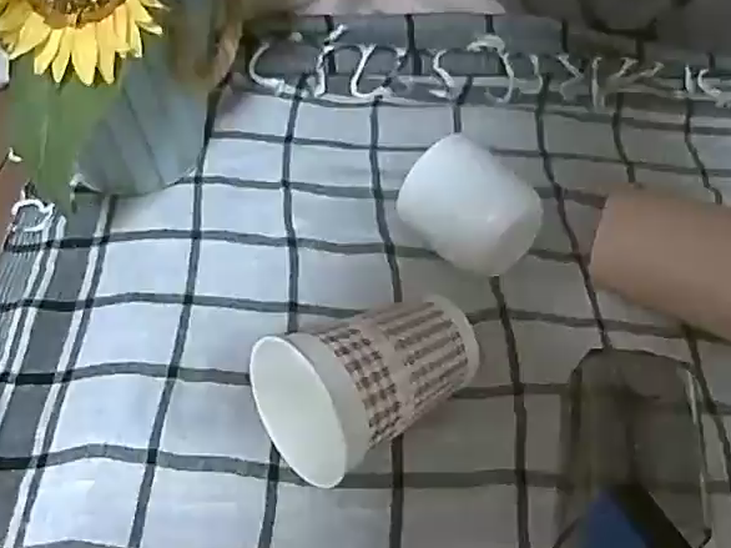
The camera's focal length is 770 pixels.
[request] On which side should I place a label so it stays clear of the tan cup near (687, 261), right or left?
Options: right | left
[reply] left
[request] If this picture were rotated 90 degrees clockwise, which of the sunflower vase or the tan cup near (687, 261) would be further left?
Options: the sunflower vase | the tan cup
[reply] the tan cup
[request] Reading the image from its left edge, does the patterned paper cup near (366, 380) come later than the tan cup near (687, 261)?
Options: yes | no
[reply] no
[request] To guide a person at the camera from the white cup near (469, 205) to the sunflower vase, do I say go left or right?
Options: left | right
[reply] left
[request] Suppose the robot is aiming for the white cup near (469, 205) but is positioned above the sunflower vase by mistake. To fix this, should it move left or right?
Options: left | right
[reply] right
[request] Rotate this image 180 degrees: would the patterned paper cup near (366, 380) then appear higher than the tan cup near (687, 261)?
Options: no | yes
[reply] yes
